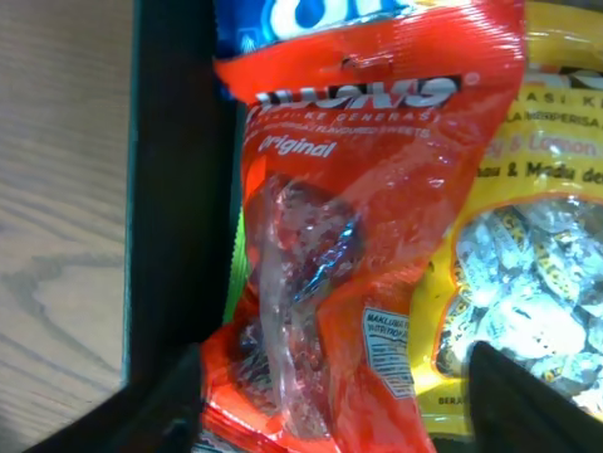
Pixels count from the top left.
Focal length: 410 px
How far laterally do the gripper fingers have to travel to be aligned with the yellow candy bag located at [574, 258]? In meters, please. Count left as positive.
-0.075
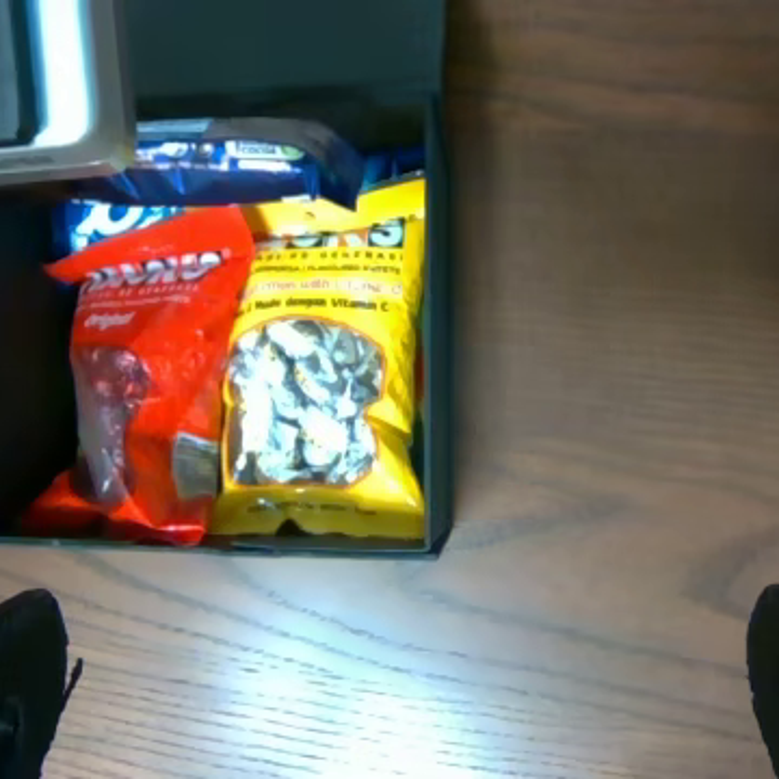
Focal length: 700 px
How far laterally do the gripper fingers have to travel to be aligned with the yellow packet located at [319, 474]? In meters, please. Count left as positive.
0.034
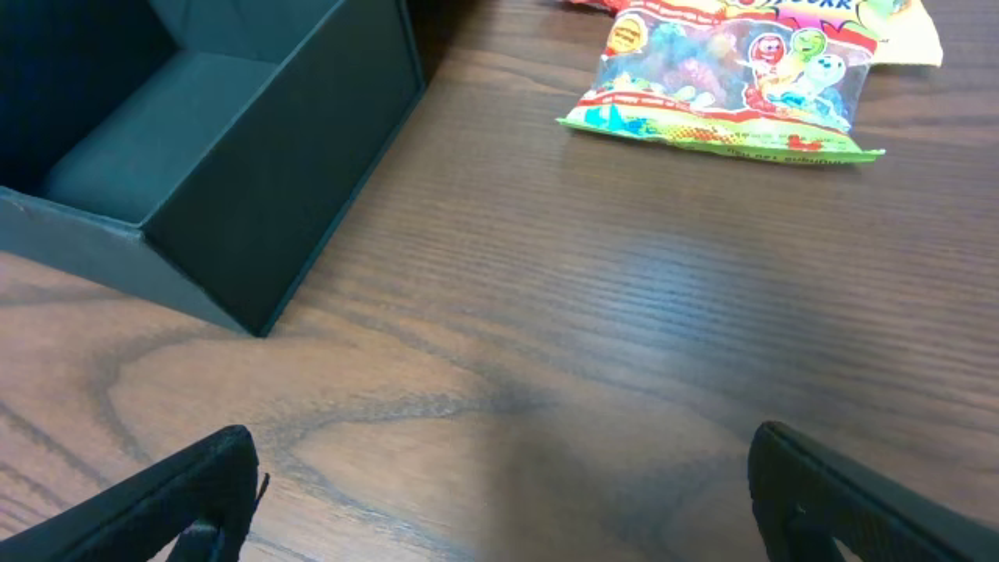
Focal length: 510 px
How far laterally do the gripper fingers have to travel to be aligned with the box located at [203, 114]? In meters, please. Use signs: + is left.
0.179
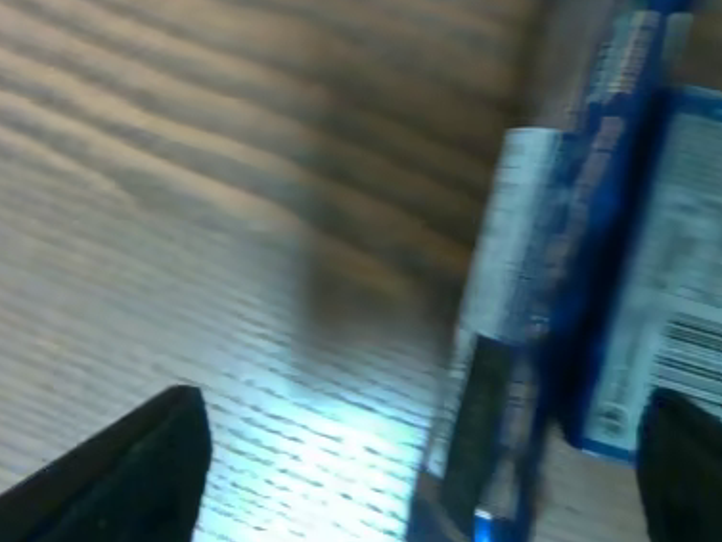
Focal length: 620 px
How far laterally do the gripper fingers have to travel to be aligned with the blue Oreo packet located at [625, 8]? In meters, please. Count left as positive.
-0.041
